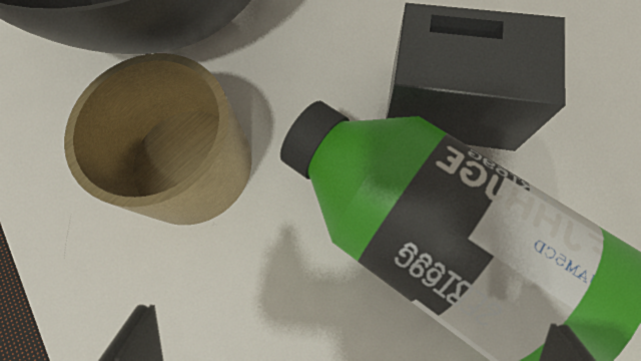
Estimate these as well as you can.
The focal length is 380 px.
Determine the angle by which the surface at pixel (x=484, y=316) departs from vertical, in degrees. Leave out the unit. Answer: 43
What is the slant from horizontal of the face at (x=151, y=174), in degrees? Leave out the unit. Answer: 0
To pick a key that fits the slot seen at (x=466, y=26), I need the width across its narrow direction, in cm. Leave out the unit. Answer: 0.8
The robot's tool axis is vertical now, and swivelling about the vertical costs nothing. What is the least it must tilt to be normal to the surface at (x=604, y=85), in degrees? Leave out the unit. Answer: 0
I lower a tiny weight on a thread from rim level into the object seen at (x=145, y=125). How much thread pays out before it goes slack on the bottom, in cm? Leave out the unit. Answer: 4.0
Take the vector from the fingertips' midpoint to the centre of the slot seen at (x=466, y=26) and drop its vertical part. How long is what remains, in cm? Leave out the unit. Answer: 12.4
